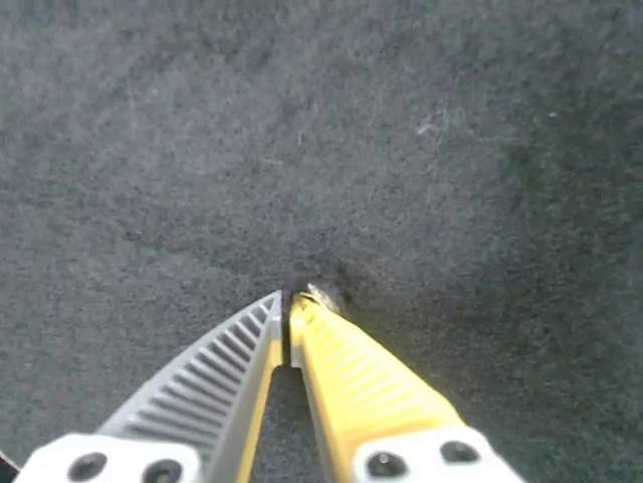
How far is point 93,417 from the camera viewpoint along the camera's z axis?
0.127 m

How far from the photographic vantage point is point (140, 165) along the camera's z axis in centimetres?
10.3

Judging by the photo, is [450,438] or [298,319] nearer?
[450,438]

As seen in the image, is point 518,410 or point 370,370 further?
point 518,410

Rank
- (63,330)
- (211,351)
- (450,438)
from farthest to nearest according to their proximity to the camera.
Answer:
(63,330), (211,351), (450,438)

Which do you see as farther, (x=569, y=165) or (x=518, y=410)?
(x=518, y=410)

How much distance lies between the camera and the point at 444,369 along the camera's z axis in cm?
11.8

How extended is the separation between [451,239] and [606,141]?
0.038m

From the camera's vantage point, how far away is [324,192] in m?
0.103

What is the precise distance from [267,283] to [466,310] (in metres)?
0.049

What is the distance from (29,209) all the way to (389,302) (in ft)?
0.289

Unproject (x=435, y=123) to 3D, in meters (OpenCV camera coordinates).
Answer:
(0.027, -0.024, 0.097)

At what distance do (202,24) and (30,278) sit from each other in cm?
7.4

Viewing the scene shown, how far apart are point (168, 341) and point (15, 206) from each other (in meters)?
0.048

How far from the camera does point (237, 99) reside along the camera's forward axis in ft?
0.319

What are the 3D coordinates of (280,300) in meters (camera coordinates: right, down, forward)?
(-0.007, 0.016, 0.110)

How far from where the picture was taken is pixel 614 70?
0.093 m

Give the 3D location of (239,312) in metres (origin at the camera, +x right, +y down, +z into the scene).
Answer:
(-0.018, 0.019, 0.114)

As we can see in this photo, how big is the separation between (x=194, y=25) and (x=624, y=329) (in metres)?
0.121

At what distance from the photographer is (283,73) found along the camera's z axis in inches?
3.75

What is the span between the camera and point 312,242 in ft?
0.353

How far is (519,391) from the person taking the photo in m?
0.119

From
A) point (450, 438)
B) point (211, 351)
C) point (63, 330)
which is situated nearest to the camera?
point (450, 438)
